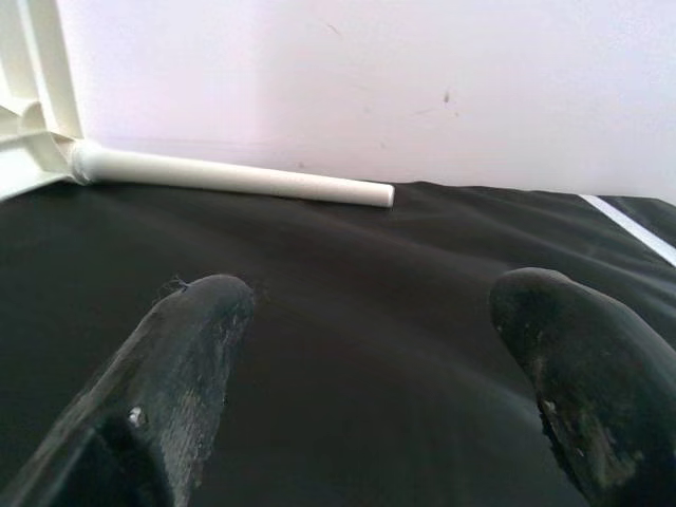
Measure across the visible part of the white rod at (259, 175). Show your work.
Actual span ~ 37.1 cm
Endpoints: (73, 161), (391, 186)
Span in pixels = sqrt((391 - 73)**2 + (186 - 161)**2) = 319 px
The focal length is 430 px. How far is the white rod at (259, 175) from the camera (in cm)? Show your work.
Depth = focal length * actual span / span in pixels = 430 * 37.1 / 319 = 50.0 cm
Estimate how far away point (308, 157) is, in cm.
61.8
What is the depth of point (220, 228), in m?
0.408
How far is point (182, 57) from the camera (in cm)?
57.4
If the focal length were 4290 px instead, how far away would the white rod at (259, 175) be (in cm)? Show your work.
Depth = focal length * actual span / span in pixels = 4290 * 37.1 / 319 = 498.9 cm
